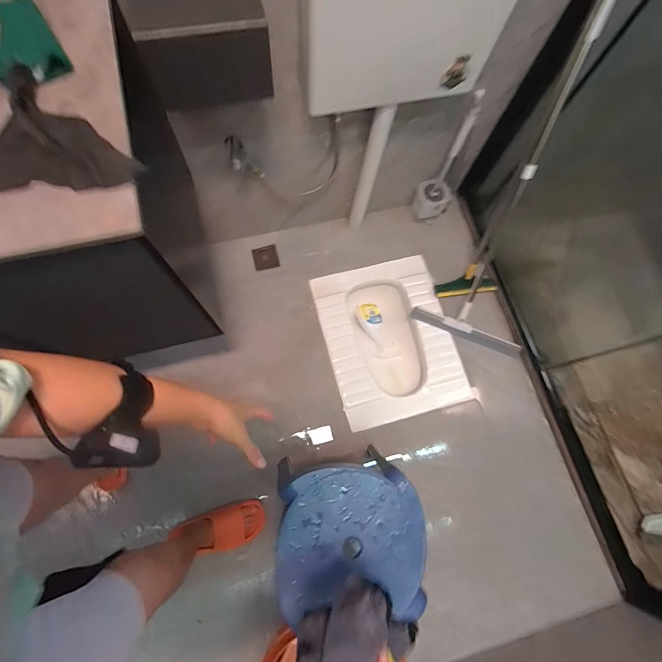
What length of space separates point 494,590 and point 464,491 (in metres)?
0.27

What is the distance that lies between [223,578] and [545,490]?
1.01m

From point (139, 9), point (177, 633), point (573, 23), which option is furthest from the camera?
point (177, 633)

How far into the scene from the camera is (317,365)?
1240 millimetres

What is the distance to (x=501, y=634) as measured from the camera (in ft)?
3.26

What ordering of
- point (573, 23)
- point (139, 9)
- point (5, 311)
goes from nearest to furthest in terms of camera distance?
point (5, 311) < point (139, 9) < point (573, 23)

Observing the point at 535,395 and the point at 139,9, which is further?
the point at 535,395

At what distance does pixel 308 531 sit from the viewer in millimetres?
667

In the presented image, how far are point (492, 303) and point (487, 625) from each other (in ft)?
3.18

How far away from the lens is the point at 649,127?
1.09 meters

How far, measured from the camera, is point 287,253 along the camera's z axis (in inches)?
52.09

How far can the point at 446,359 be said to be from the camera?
48.81 inches

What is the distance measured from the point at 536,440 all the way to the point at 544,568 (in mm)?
356

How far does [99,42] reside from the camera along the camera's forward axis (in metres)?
0.49

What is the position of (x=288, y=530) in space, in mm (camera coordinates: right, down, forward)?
(-80, 370, 664)

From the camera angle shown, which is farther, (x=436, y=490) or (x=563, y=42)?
(x=436, y=490)

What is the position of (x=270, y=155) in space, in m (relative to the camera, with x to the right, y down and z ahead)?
(-0.172, -0.501, 1.018)

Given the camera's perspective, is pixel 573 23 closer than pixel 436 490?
Yes

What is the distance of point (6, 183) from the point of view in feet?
1.36

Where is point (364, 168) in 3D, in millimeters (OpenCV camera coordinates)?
(105, -505, 1112)

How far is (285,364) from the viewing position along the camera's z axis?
4.190ft

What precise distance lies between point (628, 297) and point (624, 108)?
2.002ft

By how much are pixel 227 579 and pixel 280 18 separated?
1.40 metres
